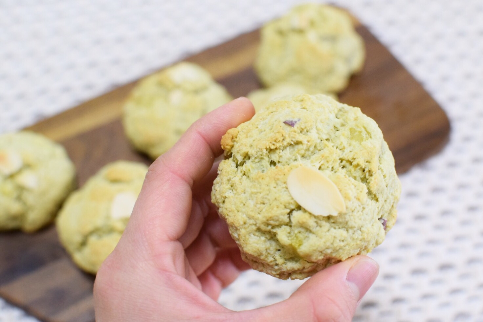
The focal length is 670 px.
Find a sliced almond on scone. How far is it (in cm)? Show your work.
Location: (315, 191)
Edge pixels: (290, 173), (343, 212)
Apparent size = √((343 − 290)² + (212 − 173)²) = 66 px
Actual size ≈ 2.1 cm
Distance from the camera = focal length × actual size ÷ apparent size = 670 × 2.1 ÷ 66 = 21.3 cm
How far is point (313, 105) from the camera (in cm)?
23.2
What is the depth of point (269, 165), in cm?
22.5
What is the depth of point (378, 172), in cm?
22.3
